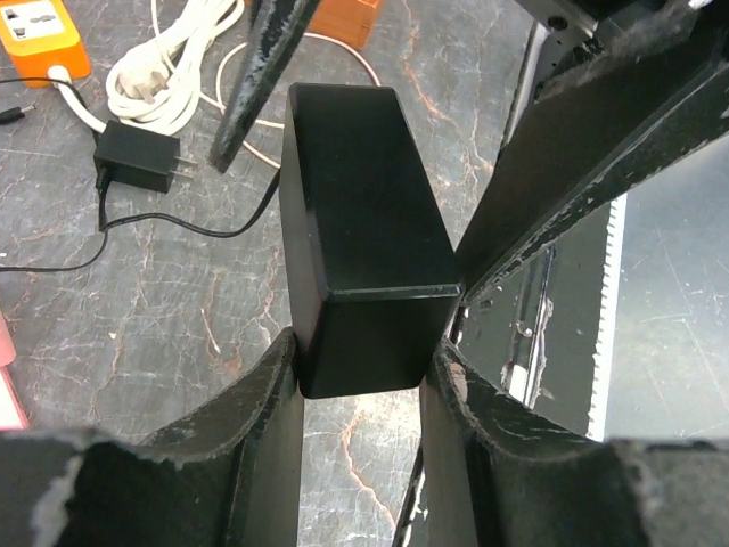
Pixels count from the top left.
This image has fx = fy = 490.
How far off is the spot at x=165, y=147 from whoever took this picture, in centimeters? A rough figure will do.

35

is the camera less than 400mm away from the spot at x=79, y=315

Yes.

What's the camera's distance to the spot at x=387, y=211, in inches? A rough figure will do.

4

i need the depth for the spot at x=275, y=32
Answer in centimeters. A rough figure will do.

9

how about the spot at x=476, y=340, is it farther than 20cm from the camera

Yes.

